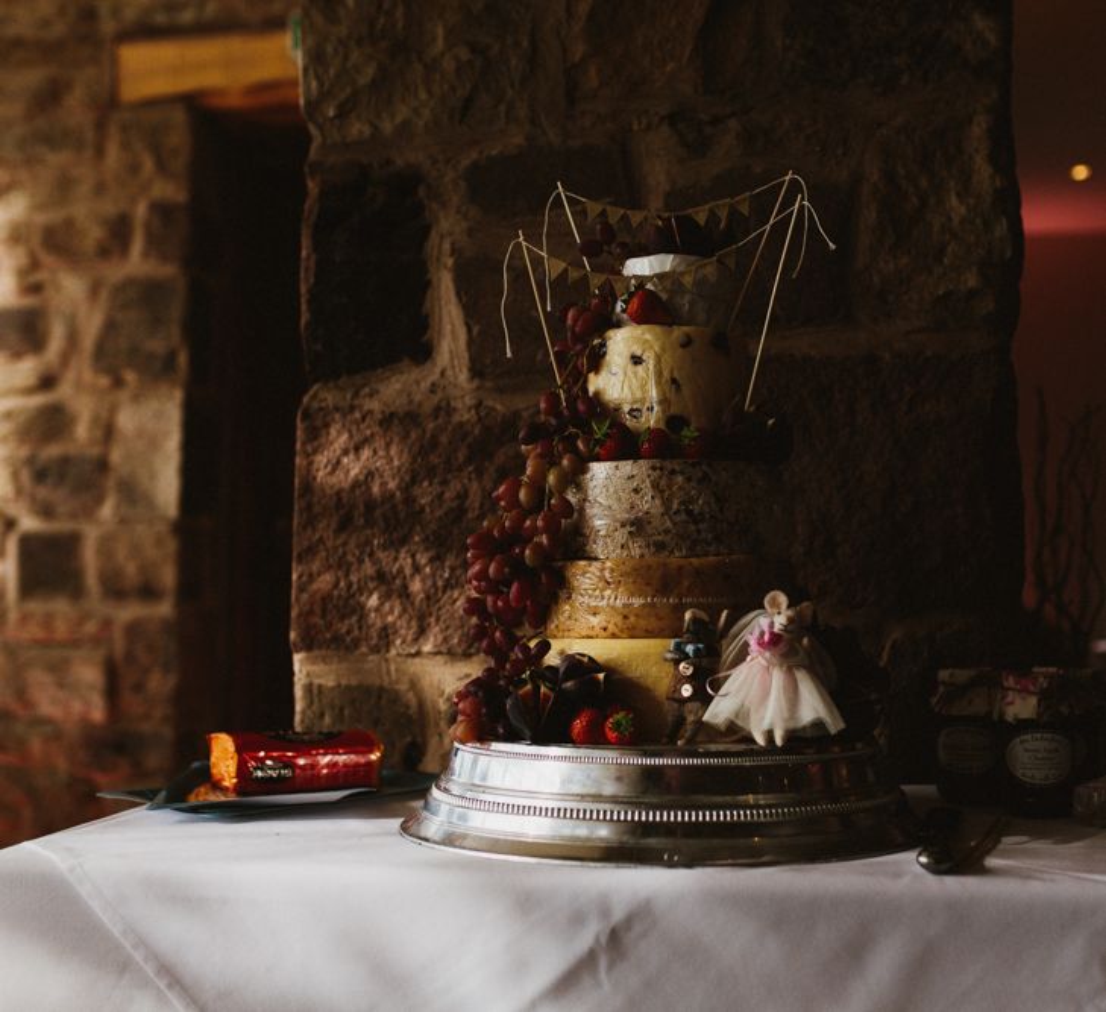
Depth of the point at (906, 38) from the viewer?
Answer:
2.09 m
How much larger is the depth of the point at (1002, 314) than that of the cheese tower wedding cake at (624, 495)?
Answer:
0.38 m
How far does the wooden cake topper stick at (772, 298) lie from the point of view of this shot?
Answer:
1.74 m
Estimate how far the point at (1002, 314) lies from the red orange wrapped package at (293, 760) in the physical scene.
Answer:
0.89 m
